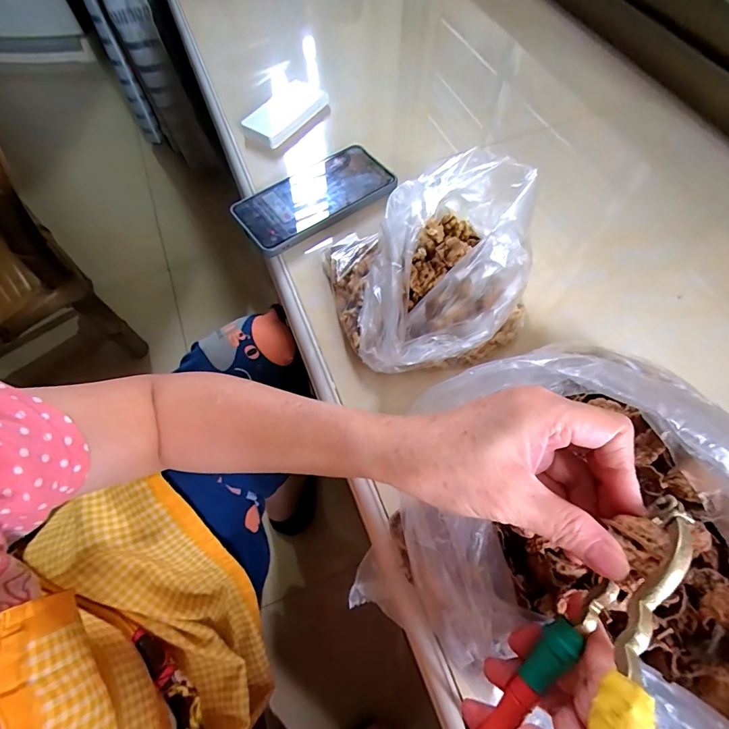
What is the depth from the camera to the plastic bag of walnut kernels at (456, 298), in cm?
31.3
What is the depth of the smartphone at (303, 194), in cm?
40.0
